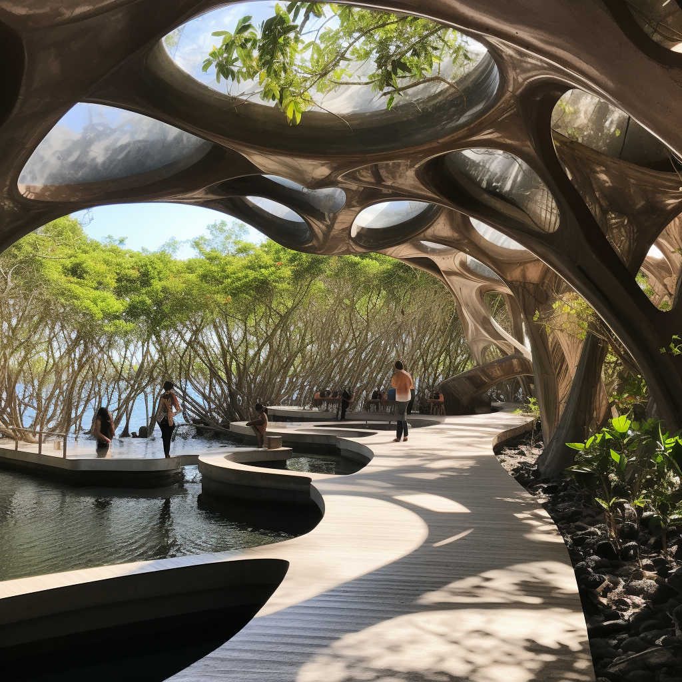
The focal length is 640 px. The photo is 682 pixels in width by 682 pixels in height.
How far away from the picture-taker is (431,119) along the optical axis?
6895mm

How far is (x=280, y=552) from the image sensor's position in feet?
13.9

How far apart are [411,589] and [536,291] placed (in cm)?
778

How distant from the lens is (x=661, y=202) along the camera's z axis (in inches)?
269

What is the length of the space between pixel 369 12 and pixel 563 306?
4606 millimetres

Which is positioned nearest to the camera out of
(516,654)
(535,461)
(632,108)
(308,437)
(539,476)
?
(516,654)

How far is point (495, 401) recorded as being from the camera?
24.7 meters

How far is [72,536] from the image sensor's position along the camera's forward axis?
22.5 feet

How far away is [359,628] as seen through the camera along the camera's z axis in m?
2.91

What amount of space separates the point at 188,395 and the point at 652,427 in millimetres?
15951

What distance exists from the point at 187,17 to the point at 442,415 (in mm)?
14943

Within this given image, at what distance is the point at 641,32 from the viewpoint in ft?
10.4

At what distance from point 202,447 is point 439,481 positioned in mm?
7306

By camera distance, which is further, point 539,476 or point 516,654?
point 539,476

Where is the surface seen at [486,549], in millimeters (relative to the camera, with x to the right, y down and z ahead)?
(964, 1379, 4254)

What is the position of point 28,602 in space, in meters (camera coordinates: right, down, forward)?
(-1.85, 1.55, 3.80)

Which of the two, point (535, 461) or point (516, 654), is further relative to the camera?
point (535, 461)

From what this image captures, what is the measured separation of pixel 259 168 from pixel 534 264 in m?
5.01

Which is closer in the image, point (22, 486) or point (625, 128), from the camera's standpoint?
point (625, 128)

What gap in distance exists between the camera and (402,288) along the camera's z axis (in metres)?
20.3

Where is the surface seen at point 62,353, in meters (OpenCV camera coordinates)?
(-6.92, 0.32, 15.93)

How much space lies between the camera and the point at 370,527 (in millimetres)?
4777

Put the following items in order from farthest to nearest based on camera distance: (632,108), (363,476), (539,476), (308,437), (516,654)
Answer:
1. (308,437)
2. (539,476)
3. (363,476)
4. (632,108)
5. (516,654)
